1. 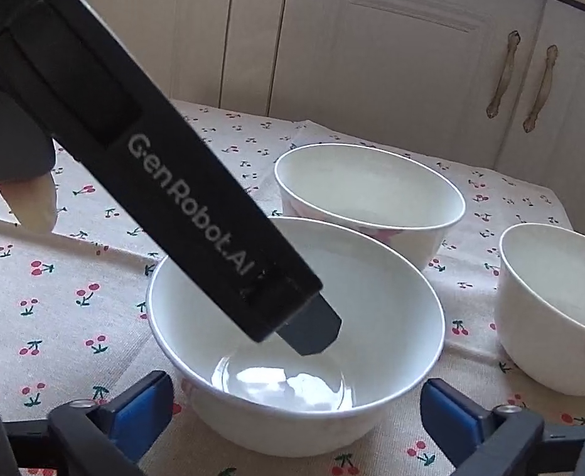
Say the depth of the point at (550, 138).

0.637 meters

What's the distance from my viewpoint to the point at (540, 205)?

0.409 meters

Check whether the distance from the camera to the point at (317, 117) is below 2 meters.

yes

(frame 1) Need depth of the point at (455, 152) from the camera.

0.700 meters

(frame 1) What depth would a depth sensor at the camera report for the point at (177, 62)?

0.742 meters

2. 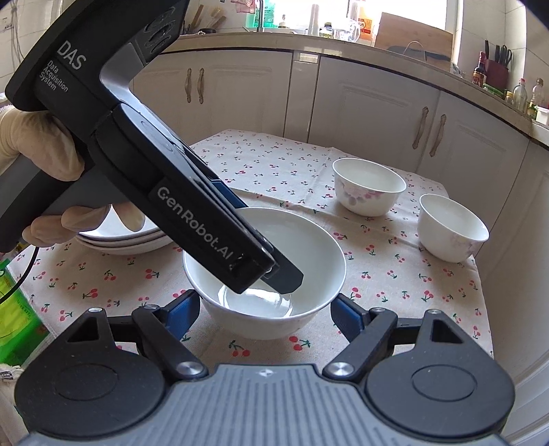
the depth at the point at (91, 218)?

0.119 meters

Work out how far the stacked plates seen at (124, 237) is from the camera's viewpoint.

0.200 meters

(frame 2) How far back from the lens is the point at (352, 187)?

0.302 meters

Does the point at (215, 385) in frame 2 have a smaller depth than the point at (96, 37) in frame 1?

yes

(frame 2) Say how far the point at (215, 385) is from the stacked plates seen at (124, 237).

0.190 meters

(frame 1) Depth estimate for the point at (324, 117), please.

0.729 meters

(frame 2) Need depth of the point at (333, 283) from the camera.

0.146 meters

